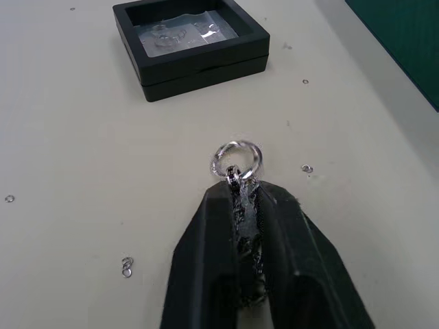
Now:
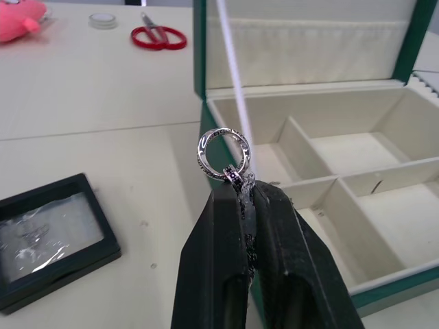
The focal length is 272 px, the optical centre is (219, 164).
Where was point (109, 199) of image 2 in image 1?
hidden
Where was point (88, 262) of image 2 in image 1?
[237, 55]
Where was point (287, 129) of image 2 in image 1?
out of view
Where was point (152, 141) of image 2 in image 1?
out of view
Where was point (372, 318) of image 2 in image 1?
out of view
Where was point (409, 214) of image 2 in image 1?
out of view
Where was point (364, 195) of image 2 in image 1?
out of view
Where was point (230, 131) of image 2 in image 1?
moved
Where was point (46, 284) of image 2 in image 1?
[191, 72]
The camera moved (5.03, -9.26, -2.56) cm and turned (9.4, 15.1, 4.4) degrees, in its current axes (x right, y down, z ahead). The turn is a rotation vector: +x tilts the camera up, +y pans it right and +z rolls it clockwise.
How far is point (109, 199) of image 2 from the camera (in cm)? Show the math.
In image 1: hidden, so can't triangulate
Estimated depth ≈ 22.1 cm
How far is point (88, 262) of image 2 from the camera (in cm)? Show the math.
In image 1: (237, 55)
Lens distortion: small
With the camera's turn undone = (237, 55) rotated by (-9.4, -15.1, -4.4) degrees = (159, 104)
Parallax in y = 104 - 262 = -158 px
Pixels from centre = 104 - 164 = -60 px
Depth = (focal length × move down - pixels from centre × move ahead) / parallax = (272 × (-9.26) - (-60) × (-2.56)) / (-158) = (-2518.72 - 153.6) / (-158) = -2672.32 / (-158) = 16.9 cm
